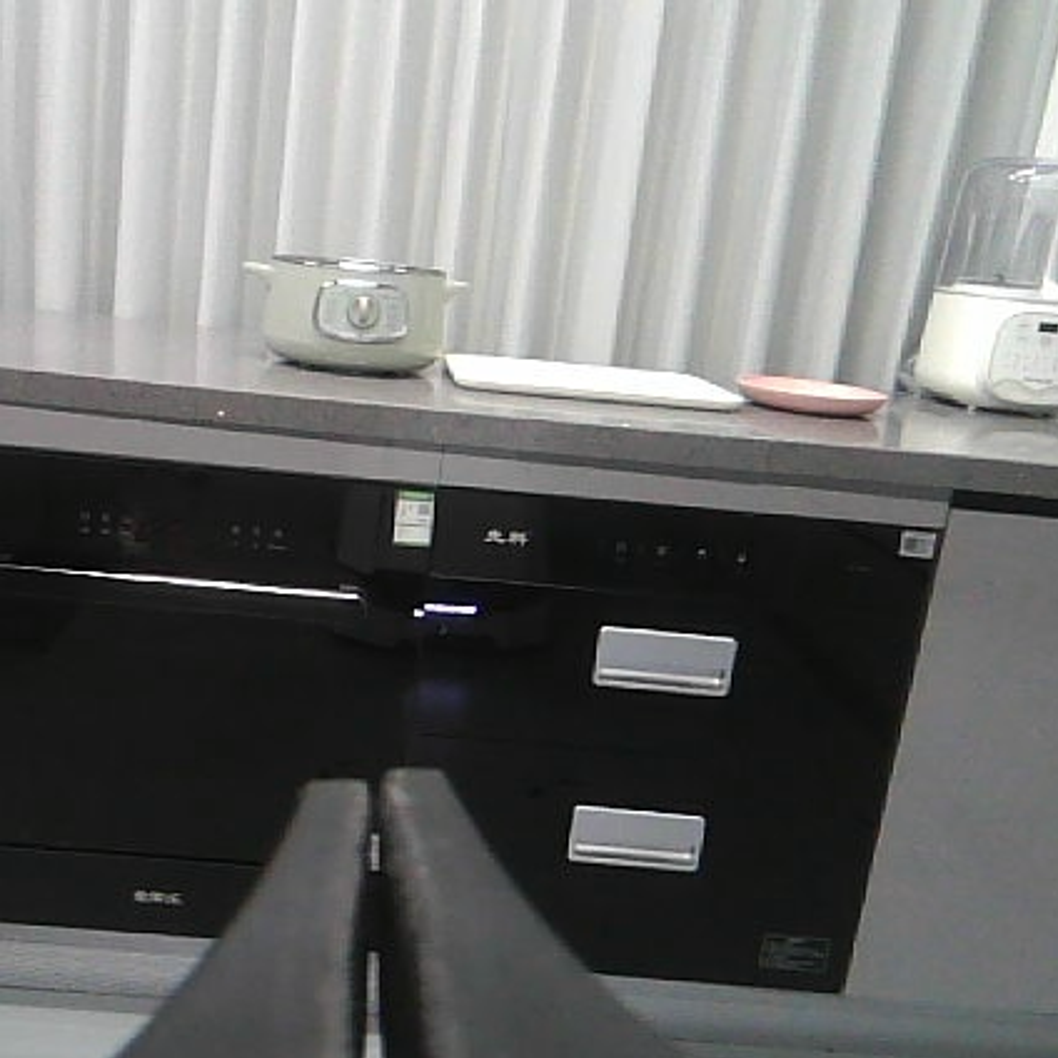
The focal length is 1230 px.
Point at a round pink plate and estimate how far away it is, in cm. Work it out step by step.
Pixel: (812, 397)
Opposite edges: (738, 387), (882, 405)
Size in the image = sqrt((882 - 738)^2 + (405 - 387)^2) = 145 px
Actual size: about 18.4 cm
Depth = focal length * actual size / size in the image = 1230 * 18.4 / 145 = 156.1 cm
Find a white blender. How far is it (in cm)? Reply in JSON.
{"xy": [1006, 338], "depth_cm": 179.7}
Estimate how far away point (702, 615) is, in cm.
147.9
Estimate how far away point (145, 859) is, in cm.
151.7
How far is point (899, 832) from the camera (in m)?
1.556
